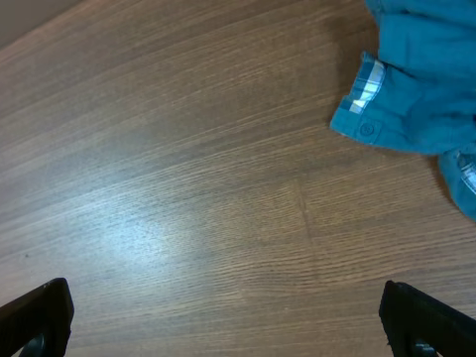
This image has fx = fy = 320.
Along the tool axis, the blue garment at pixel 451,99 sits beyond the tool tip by 175 mm.
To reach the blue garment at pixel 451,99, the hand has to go right.
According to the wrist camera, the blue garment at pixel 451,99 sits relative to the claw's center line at 25 mm up.
